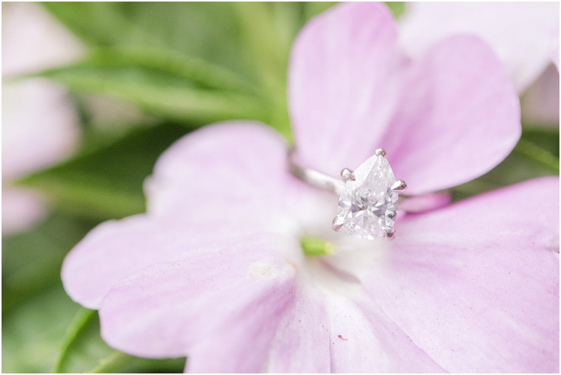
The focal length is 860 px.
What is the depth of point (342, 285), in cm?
11.3
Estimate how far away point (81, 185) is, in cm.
16.1
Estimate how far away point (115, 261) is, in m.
0.111
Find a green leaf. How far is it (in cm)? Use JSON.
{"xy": [163, 86], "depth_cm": 14.5}
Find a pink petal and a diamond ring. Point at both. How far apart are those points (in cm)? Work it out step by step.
Pink petal: at (189, 206), depth ~ 12.7 cm
Diamond ring: at (360, 195), depth ~ 11.2 cm
Offset in the image plane ~ 2.4 cm
Depth offset = 12.7 - 11.2 = 1.5 cm
Straight-line distance = sqrt(offset in the image plane**2 + depth offset**2) = sqrt(2.4**2 + 1.5**2) = 2.8 cm
